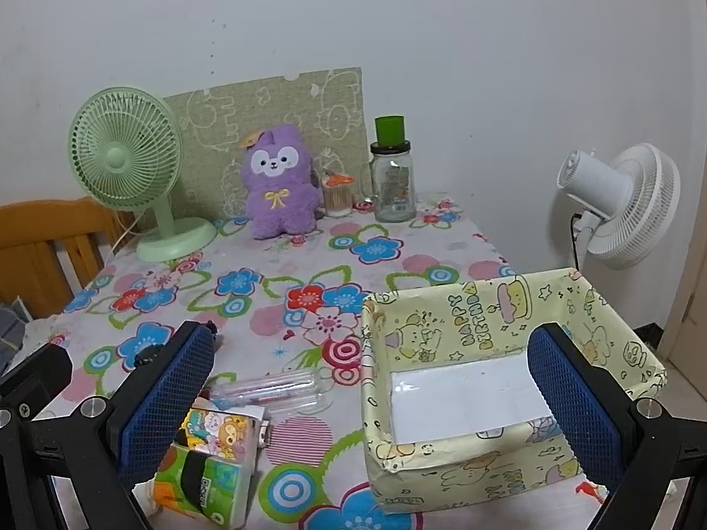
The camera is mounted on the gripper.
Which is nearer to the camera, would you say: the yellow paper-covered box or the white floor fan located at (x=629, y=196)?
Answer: The yellow paper-covered box
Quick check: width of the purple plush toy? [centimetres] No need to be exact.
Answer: ~12cm
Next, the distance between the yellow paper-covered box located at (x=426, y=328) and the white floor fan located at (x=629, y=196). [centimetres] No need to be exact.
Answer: ~62cm
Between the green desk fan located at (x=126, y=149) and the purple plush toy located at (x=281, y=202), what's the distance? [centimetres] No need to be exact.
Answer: ~29cm
